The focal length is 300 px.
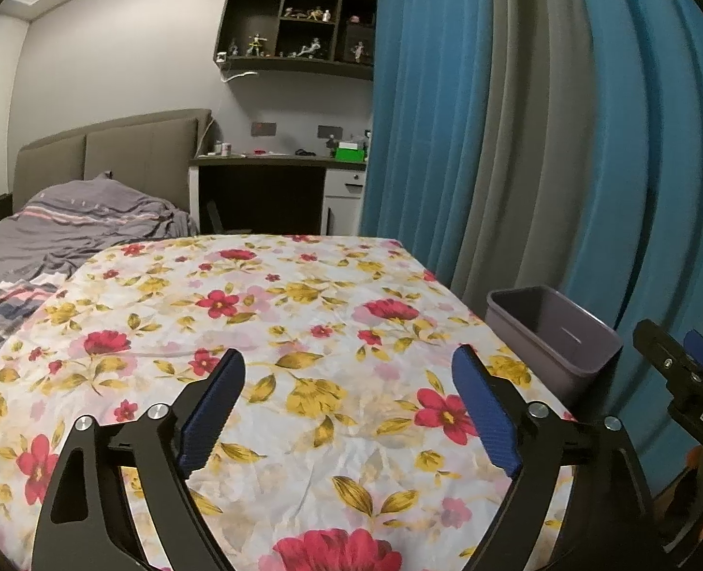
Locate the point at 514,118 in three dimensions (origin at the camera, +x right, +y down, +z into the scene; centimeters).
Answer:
(35.9, -36.1, 49.4)

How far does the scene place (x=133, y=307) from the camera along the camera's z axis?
14.54 inches

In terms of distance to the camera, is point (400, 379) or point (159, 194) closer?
point (400, 379)

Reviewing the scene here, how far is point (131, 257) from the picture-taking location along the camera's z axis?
20.63 inches

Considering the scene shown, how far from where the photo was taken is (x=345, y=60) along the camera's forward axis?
1.464 m

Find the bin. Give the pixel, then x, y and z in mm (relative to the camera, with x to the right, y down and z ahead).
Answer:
(555, 338), at (434, 118, 512)

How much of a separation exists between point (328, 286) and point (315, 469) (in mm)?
343

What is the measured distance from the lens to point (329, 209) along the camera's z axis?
1.533 metres

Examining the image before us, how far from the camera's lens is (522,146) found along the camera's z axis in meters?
0.516

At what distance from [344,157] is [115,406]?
178.4 cm

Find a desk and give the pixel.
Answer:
(275, 164)

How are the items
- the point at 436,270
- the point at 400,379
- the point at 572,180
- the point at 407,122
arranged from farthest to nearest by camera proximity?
the point at 407,122
the point at 436,270
the point at 572,180
the point at 400,379

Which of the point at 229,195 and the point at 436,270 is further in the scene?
the point at 229,195

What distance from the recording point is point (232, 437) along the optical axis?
0.225m

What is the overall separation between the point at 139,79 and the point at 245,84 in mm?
815

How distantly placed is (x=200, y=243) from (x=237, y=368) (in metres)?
0.641

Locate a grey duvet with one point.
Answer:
[63, 227]

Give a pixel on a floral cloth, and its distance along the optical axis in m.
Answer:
(275, 315), 0.417 m

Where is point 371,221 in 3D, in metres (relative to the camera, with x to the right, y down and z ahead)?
(0.098, -0.311, 1.420)

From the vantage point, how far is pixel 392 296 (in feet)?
1.659

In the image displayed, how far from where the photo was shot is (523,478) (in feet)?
0.159
